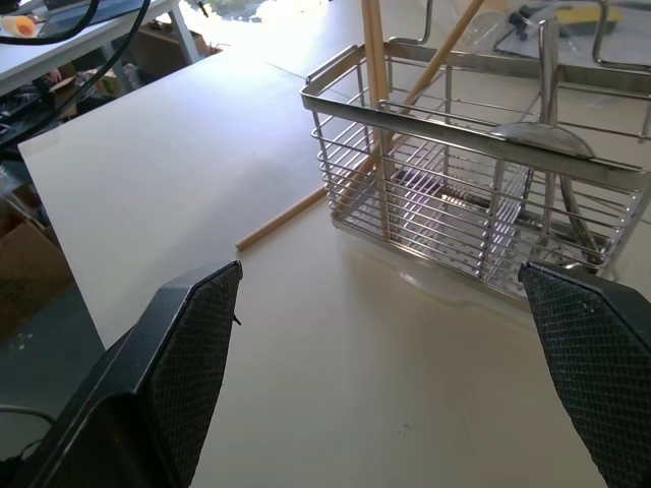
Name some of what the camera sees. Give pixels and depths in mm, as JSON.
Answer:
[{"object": "metal spoon", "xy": [534, 141], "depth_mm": 184}]

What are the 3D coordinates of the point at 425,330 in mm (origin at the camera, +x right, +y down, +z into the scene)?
(76, 63, 286)

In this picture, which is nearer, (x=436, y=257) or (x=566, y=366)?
(x=566, y=366)

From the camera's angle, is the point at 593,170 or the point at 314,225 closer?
the point at 593,170

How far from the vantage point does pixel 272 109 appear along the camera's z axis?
561 millimetres

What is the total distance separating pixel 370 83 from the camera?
0.31 metres

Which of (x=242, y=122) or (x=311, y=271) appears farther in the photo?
(x=242, y=122)

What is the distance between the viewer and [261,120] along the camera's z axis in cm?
54.4

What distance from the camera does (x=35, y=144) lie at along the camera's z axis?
61.1 centimetres

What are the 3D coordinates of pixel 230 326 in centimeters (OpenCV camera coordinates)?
(-2.1, 1.9, 9.3)

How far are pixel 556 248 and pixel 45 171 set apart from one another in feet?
2.04

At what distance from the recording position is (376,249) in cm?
34.9

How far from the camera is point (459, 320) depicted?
286mm

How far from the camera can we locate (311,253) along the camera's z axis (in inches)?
14.20

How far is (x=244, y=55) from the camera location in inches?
28.21

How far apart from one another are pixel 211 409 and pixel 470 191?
334 mm

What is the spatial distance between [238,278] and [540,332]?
74 millimetres

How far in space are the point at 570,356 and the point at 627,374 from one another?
0.01 meters
